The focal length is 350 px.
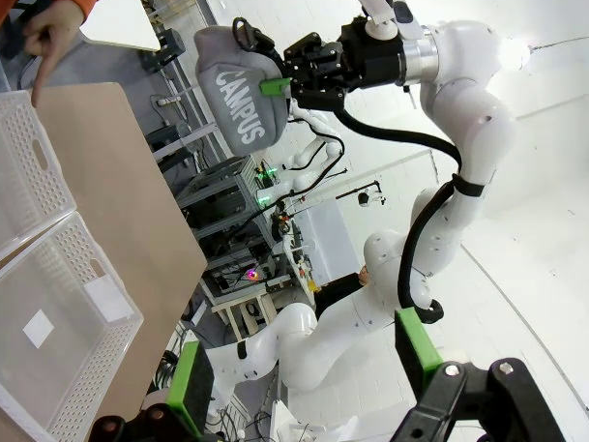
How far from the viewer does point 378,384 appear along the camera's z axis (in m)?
2.766

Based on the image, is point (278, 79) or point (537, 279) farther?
point (537, 279)

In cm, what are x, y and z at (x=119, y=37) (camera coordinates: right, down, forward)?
(-53.9, -57.4, 89.2)

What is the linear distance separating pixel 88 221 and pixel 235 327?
2.415 m

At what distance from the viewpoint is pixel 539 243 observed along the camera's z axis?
10.572 ft

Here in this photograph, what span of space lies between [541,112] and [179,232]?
14.695 feet

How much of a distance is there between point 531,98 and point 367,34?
435.0 centimetres

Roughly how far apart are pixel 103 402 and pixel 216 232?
2.367 m

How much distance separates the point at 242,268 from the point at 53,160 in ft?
7.906

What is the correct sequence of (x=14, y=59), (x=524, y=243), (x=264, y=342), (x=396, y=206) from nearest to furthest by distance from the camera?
(x=264, y=342) → (x=14, y=59) → (x=524, y=243) → (x=396, y=206)

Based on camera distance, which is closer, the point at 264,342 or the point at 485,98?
the point at 485,98

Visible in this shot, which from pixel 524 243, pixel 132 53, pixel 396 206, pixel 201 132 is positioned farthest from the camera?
pixel 396 206

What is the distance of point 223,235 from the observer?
2.772 m

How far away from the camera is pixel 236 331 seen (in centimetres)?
282.3

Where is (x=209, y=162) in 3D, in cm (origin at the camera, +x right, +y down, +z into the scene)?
(-90.6, -62.2, 365.0)

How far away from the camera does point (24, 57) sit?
1329 millimetres

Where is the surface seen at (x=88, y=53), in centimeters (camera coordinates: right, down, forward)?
(-156.1, -128.8, 214.2)

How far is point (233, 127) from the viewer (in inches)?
17.88

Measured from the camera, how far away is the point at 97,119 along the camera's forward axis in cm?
70.2

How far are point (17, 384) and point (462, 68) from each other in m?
0.719

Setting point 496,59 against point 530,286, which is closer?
point 496,59

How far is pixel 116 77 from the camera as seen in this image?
8.162ft

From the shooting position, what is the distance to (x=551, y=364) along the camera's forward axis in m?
2.012
